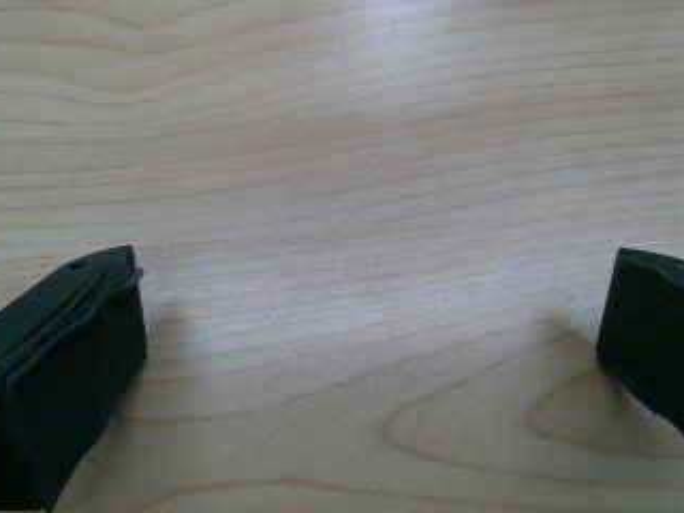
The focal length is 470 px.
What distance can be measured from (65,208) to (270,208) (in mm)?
49

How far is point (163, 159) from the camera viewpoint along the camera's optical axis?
0.113 meters

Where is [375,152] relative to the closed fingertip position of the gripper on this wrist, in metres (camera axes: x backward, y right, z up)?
(-0.003, 0.003, 0.028)

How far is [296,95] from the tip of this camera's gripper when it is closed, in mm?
49

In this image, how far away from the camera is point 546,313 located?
100 millimetres

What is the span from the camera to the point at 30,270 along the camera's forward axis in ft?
0.329

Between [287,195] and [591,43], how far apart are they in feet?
0.320

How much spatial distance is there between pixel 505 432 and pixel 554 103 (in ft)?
0.278

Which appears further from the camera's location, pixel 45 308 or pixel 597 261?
pixel 597 261

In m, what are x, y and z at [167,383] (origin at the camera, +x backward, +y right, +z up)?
(-0.091, -0.035, -0.025)

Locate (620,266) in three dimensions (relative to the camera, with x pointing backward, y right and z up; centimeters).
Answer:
(-7.9, 4.6, -0.2)

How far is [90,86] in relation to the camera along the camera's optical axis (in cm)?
12.2

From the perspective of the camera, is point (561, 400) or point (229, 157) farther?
point (229, 157)

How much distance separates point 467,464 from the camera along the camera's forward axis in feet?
0.285

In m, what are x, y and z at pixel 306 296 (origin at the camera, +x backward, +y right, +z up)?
(-0.100, -0.008, -0.008)

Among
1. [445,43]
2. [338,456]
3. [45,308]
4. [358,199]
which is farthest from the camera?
[445,43]

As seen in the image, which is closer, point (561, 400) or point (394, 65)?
point (561, 400)

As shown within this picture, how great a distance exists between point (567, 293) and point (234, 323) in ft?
0.235

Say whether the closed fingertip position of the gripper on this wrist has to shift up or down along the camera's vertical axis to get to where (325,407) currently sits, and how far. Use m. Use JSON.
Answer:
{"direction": "down", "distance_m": 0.027}

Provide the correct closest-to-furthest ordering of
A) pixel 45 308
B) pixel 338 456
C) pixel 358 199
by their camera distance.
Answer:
pixel 45 308 < pixel 338 456 < pixel 358 199

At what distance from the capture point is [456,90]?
124 mm

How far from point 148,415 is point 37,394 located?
3.5cm

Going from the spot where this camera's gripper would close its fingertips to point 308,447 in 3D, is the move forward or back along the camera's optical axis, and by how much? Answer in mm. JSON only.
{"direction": "back", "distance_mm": 25}

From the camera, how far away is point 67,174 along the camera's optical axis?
0.110 m

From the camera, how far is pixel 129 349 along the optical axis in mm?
77

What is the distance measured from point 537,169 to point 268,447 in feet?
0.290

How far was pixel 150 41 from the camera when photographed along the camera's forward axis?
0.129 meters
